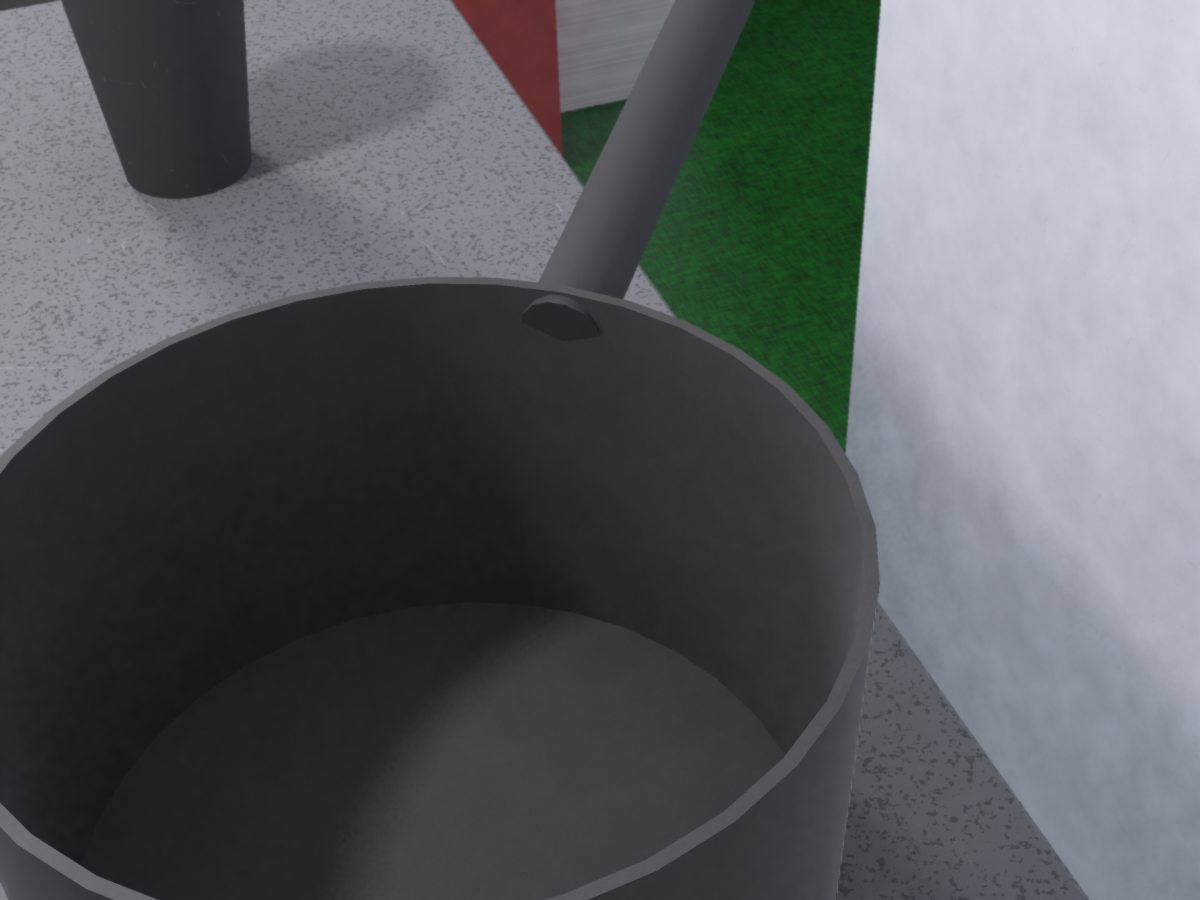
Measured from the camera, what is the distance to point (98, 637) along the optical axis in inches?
17.59

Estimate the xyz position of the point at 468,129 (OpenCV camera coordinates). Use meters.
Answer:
(-0.055, -0.134, 0.740)

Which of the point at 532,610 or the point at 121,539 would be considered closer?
the point at 121,539

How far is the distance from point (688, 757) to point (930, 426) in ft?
2.197

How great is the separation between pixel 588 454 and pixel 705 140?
191.2cm

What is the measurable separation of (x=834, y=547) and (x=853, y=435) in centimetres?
83.5

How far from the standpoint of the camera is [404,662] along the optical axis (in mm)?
501

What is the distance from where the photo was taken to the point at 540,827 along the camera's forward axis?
0.455m

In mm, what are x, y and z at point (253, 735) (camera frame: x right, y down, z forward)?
(-94, 78, 481)

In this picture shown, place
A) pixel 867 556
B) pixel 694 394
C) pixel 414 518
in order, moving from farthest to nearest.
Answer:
pixel 414 518, pixel 694 394, pixel 867 556

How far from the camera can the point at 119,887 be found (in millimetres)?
309

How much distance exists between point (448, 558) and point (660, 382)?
0.098 meters

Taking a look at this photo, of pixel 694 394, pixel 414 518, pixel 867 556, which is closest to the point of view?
pixel 867 556

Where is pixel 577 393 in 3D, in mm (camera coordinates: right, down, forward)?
(-6, -15, 463)

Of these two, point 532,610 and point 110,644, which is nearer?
point 110,644

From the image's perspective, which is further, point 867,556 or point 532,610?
point 532,610

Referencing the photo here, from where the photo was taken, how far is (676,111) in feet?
1.612

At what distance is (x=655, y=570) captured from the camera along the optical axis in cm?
48.7

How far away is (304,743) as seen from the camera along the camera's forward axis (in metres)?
0.479

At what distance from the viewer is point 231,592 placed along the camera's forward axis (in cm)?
48.5

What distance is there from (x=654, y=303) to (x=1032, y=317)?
38.1 cm

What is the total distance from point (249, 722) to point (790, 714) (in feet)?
0.486

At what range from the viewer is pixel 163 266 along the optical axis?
0.667m
